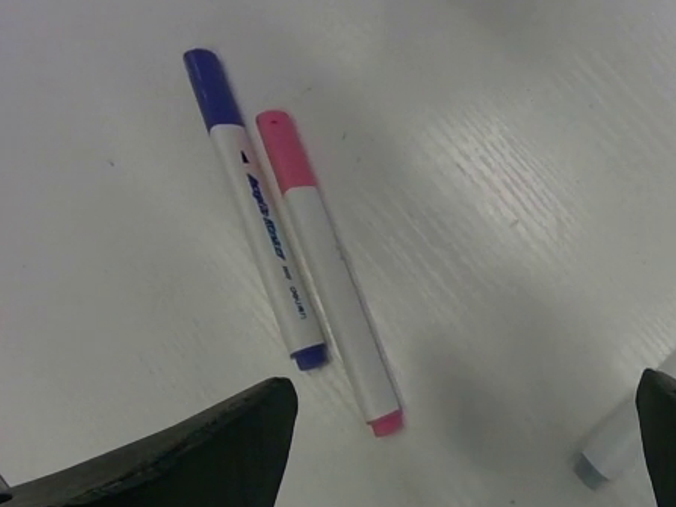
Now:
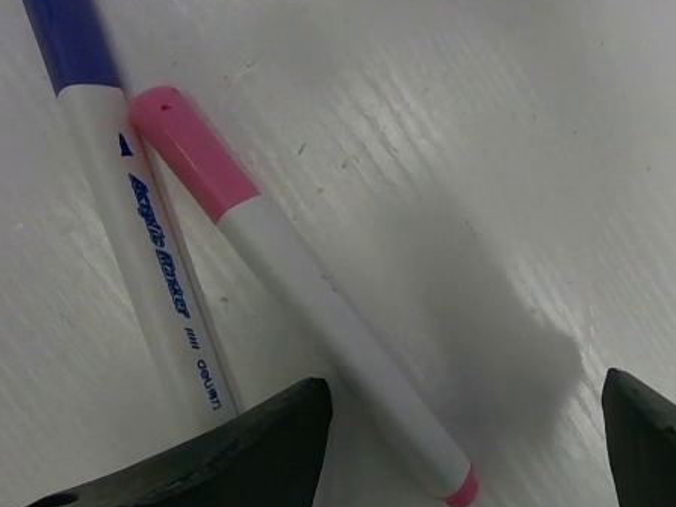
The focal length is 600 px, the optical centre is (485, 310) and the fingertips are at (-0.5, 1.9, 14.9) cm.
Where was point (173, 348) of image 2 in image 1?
[275, 279]
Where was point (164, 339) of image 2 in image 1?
[270, 273]
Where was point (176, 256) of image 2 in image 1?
[276, 221]
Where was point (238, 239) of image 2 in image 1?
[291, 212]
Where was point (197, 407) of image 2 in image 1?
[291, 316]
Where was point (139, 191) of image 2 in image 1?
[253, 183]
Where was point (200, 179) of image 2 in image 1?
[285, 169]
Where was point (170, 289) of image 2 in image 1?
[272, 242]
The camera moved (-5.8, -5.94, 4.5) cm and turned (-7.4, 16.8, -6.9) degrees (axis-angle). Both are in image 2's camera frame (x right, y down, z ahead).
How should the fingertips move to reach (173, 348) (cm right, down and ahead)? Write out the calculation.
In image 1: (275, 279)
Lens distortion: small
Without the rotation = (275, 279) rotated by (7.4, -16.8, 6.9) degrees = (53, 146)
Shift in y = 146 - 348 = -202 px
Pixels from centre = 146 - 310 = -164 px
Depth = (focal length * move down - pixels from centre * move ahead) / shift = (600 * (-5.94) - (-164) * 4.5) / (-202) = (-3564 - (-738)) / (-202) = -2826 / (-202) = 14.0 cm
Right of the camera = (x - centre x) * depth / focal length = (173 - 485) * 14.0 / 600 = -7.3 cm
Down from the camera = (y - centre y) * depth / focal length = (348 - 310) * 14.0 / 600 = 0.9 cm
From the fingertips = (right, down, depth) - fingertips = (-7.3, 0.9, 14.0) - (-0.5, 1.9, 14.9) = (-6.8, -1.0, -0.9) cm
Between the fingers? no
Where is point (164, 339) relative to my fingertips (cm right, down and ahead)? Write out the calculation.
In image 1: (270, 273)
Lens distortion: small
Without the rotation = (270, 273) rotated by (7.4, -16.8, 6.9) degrees = (46, 138)
Shift in y = 138 - 339 = -201 px
Pixels from centre = 138 - 310 = -172 px
Depth = (focal length * move down - pixels from centre * move ahead) / shift = (600 * (-5.94) - (-172) * 4.5) / (-201) = (-3564 - (-774)) / (-201) = -2790 / (-201) = 13.9 cm
Right of the camera = (x - centre x) * depth / focal length = (164 - 485) * 13.9 / 600 = -7.4 cm
Down from the camera = (y - centre y) * depth / focal length = (339 - 310) * 13.9 / 600 = 0.7 cm
From the fingertips = (right, down, depth) - fingertips = (-7.4, 0.7, 13.9) - (-0.5, 1.9, 14.9) = (-6.9, -1.2, -1.0) cm
Between the fingers? no
